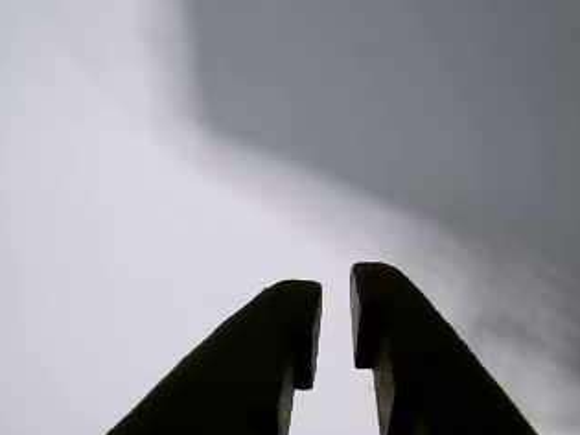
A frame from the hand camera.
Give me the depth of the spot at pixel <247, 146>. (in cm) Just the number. 17
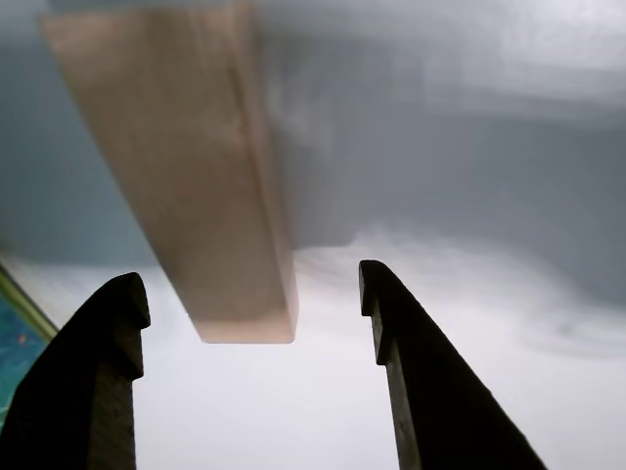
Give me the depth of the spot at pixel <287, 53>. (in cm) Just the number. 11
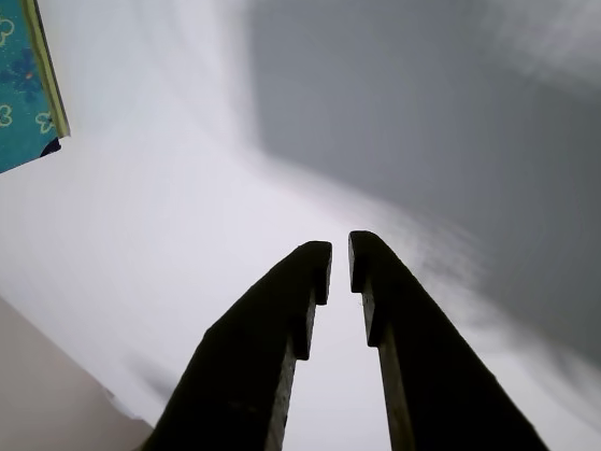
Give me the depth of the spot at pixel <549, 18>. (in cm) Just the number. 10
